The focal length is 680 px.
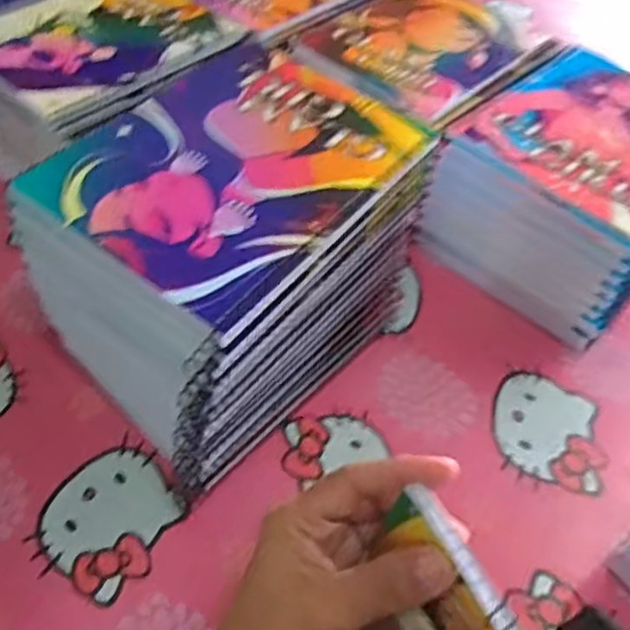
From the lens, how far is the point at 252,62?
42.4cm

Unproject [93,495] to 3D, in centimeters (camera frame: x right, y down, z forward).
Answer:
(-13.6, 10.8, 42.0)

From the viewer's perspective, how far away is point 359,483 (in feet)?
0.979

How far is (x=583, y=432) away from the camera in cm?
49.7

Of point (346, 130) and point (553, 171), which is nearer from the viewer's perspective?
point (346, 130)

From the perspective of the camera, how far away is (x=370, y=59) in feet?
1.821

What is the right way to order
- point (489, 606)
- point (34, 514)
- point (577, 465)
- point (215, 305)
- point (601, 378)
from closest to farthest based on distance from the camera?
point (489, 606), point (215, 305), point (34, 514), point (577, 465), point (601, 378)

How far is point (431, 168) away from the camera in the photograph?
1.676 feet

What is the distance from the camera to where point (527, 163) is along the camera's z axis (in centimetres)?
48.5

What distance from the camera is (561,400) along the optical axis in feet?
1.676

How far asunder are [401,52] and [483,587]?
17.17 inches

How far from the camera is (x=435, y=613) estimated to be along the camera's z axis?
0.960 feet

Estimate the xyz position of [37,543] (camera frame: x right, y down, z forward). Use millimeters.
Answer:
(-160, 130, 398)

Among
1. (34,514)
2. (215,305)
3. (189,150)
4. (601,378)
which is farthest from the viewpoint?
(601,378)

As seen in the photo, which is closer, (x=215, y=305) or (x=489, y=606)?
(x=489, y=606)

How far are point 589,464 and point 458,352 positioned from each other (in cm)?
10.9

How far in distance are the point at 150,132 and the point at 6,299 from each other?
20.2cm

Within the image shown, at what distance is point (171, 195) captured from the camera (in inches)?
13.42

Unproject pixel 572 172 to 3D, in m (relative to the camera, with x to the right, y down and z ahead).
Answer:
(0.178, -0.101, 0.486)

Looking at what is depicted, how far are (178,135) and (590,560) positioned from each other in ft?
1.141

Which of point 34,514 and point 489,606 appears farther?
point 34,514

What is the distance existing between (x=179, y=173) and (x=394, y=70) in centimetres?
27.3

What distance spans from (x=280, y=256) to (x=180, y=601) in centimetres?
20.7
